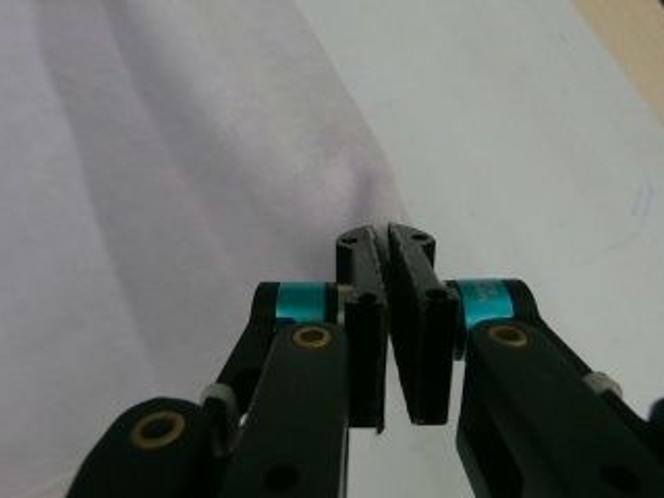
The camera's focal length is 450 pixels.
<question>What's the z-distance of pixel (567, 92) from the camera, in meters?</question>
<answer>0.25 m</answer>
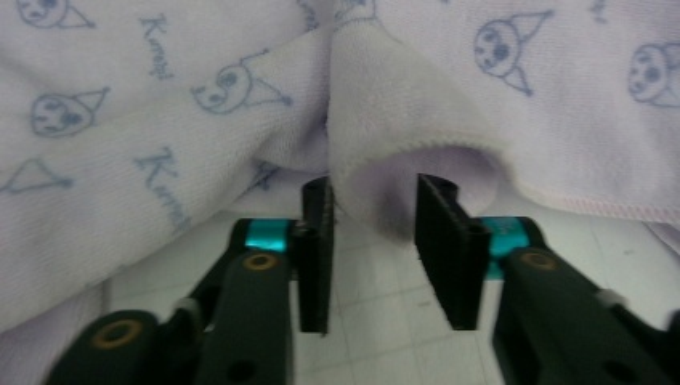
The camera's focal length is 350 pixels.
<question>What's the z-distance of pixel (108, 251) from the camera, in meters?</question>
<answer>0.09 m</answer>
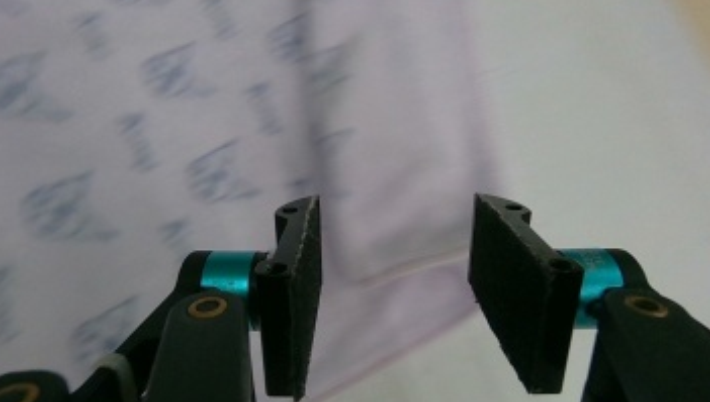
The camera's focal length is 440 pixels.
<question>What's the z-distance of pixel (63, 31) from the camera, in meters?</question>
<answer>0.20 m</answer>
